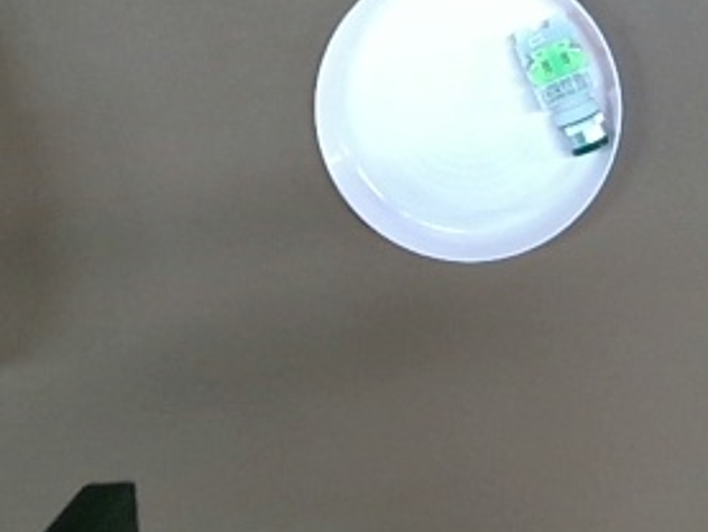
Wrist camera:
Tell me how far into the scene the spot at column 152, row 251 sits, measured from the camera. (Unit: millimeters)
658 mm
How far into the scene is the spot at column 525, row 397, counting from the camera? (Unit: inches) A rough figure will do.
25 in
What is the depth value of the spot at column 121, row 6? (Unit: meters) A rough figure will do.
0.62 m
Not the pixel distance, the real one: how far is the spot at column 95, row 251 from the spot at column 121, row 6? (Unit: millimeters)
157 mm
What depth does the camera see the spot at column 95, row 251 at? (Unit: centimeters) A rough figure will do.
67 cm
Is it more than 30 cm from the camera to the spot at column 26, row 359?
yes
